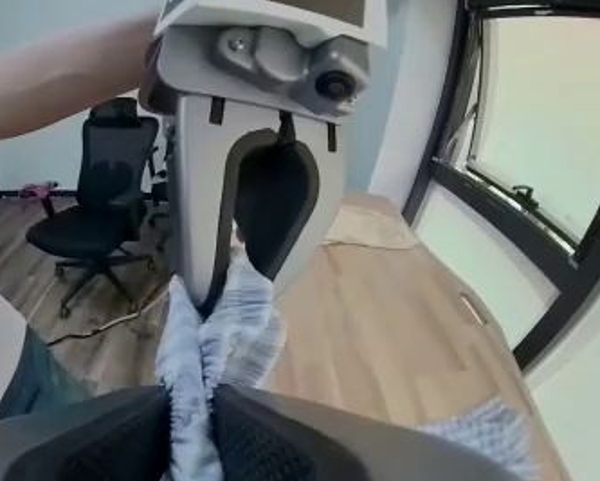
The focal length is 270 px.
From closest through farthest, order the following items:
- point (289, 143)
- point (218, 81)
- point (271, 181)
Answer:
point (218, 81)
point (289, 143)
point (271, 181)

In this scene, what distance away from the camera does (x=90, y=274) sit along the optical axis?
124.7 centimetres

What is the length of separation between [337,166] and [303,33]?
68 mm

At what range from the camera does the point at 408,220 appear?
1.575 m

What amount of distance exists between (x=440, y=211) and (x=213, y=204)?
149.2cm

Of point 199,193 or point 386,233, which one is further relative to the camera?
point 386,233

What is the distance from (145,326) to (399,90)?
66.36 inches

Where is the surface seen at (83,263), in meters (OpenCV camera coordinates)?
(-1.267, 0.139, 1.274)

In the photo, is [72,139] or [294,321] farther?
[72,139]

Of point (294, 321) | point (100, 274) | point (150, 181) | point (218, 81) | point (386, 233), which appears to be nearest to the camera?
point (218, 81)

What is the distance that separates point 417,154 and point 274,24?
1.482 meters

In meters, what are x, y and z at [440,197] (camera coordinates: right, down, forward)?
(0.703, -0.209, 1.401)

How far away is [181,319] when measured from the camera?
10.8 cm

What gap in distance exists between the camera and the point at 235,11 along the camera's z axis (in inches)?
3.13

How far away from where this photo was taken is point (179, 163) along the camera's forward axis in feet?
0.330

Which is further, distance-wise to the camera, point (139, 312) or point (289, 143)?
point (139, 312)

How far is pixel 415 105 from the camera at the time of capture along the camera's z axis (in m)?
1.271

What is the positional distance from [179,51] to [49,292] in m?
1.822

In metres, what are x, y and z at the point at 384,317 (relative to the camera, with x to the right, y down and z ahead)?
(0.196, 0.170, 0.636)

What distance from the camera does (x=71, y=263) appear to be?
1272mm

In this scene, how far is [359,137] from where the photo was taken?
1.538 meters

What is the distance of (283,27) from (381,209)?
110.0cm

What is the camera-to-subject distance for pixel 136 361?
1038 millimetres
